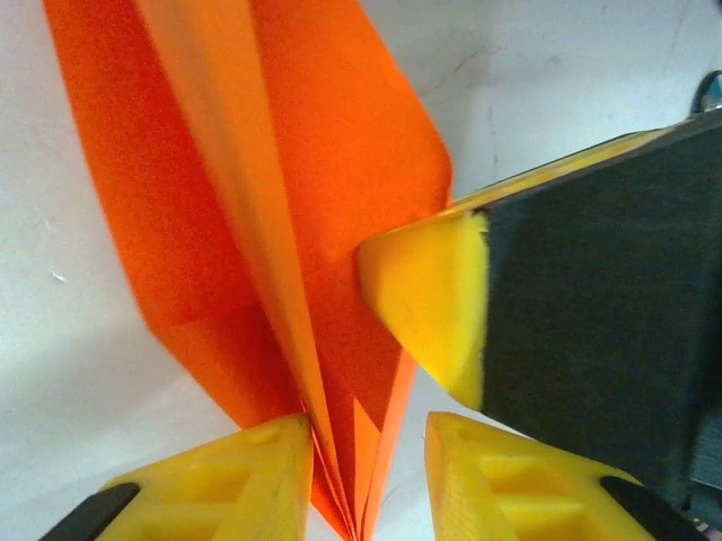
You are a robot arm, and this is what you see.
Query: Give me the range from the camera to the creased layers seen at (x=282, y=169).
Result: I'd say 4.4 in.
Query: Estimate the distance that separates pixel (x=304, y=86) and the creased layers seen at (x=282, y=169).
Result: Best guess: 0.8 in.
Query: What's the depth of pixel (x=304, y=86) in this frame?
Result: 4.4 in or so.
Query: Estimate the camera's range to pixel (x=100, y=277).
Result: 3.7 in.
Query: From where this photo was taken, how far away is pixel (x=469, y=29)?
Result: Close to 5.4 in.
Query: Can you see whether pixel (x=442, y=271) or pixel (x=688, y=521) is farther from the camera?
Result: Pixel (x=442, y=271), I'd say.
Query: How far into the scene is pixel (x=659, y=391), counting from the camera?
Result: Somewhere near 2.6 in.
